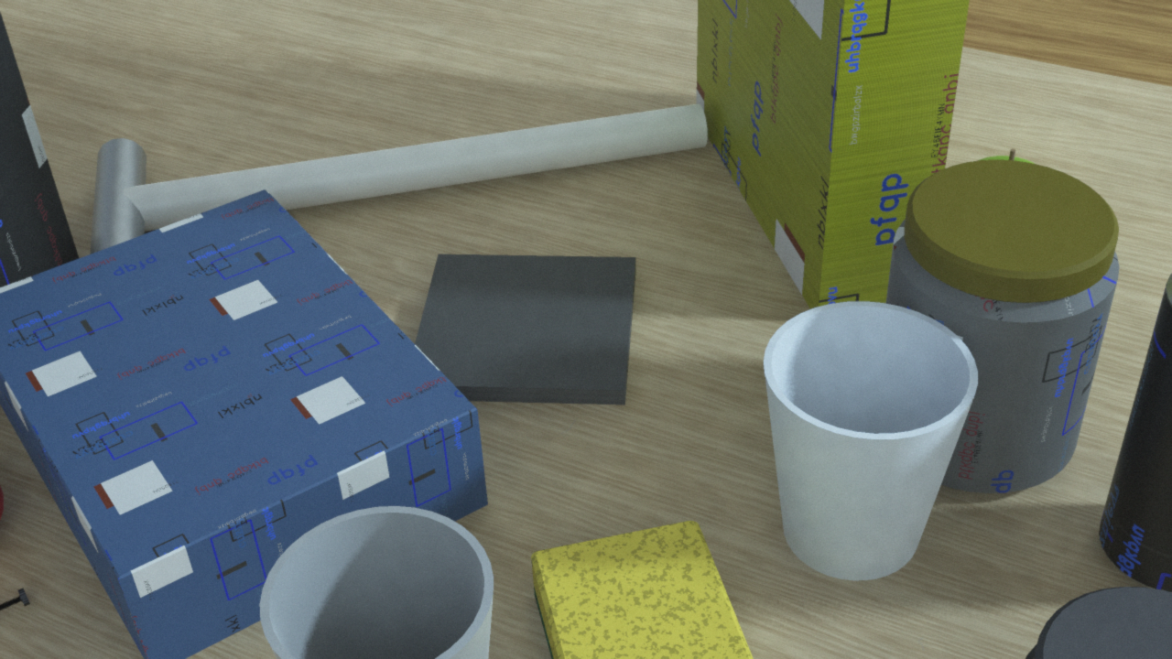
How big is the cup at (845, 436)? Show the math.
Physical size ≈ 10.9 cm
Endpoints: (799, 558), (895, 306)
Apparent size = √((895 − 799)² + (558 − 306)²) = 270 px
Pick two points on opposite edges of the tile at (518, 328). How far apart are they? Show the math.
Physical size ≈ 10.2 cm
Endpoints: (420, 326), (630, 331)
Apparent size = √((630 − 420)² + (331 − 326)²) = 210 px
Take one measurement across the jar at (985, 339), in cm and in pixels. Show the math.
Physical size ≈ 13.8 cm
Endpoints: (949, 486), (1029, 163)
Apparent size = √((1029 − 949)² + (486 − 163)²) = 333 px
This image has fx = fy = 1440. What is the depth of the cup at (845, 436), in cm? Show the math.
Distance = focal length × physical size ÷ apparent size = 1440 × 10.9 ÷ 270 = 58.1 cm
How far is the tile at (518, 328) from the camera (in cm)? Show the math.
Distance = focal length × physical size ÷ apparent size = 1440 × 10.2 ÷ 210 = 69.9 cm
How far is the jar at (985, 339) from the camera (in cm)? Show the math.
Distance = focal length × physical size ÷ apparent size = 1440 × 13.8 ÷ 333 = 59.7 cm
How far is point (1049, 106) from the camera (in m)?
0.855
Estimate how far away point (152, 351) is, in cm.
61.8
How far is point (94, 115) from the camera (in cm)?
88.6
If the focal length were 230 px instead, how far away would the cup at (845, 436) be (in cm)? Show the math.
Distance = focal length × physical size ÷ apparent size = 230 × 10.9 ÷ 270 = 9.3 cm
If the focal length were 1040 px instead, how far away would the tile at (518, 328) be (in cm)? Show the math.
Distance = focal length × physical size ÷ apparent size = 1040 × 10.2 ÷ 210 = 50.5 cm
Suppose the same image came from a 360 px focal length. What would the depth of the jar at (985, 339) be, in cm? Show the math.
Distance = focal length × physical size ÷ apparent size = 360 × 13.8 ÷ 333 = 14.9 cm
